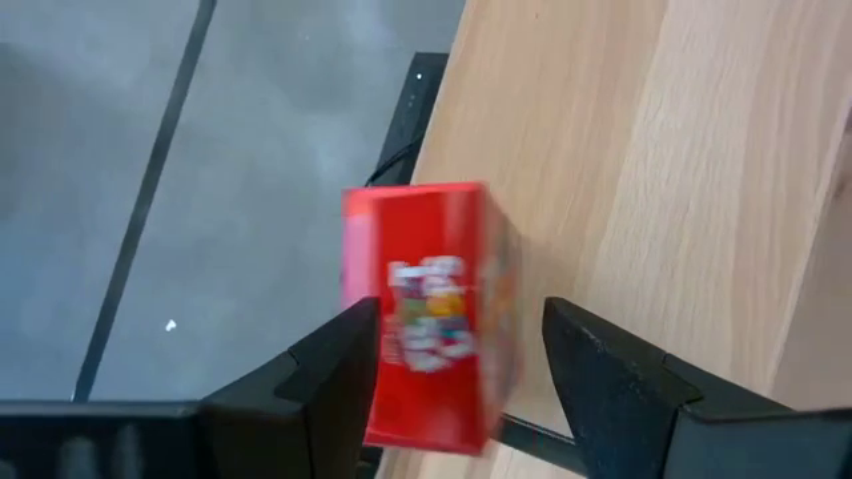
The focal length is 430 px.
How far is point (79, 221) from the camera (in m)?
1.648
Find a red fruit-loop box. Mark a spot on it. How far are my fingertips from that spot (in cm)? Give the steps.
Where the fingertips would meet: at (468, 318), depth ~ 11.0 cm
Red fruit-loop box: at (430, 238), depth ~ 10.9 cm
Forward = object depth - fingertip depth = 10.9 - 11.0 = -0.1 cm
Right of the fingertips ~ -1.0 cm
Down from the fingertips ~ -2.0 cm
Distance = sqrt(forward**2 + right**2 + down**2) = sqrt((-0.1)**2 + (-1.0)**2 + (-2.0)**2) = 2.2 cm
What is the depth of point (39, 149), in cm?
174.5
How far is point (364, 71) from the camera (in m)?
1.403
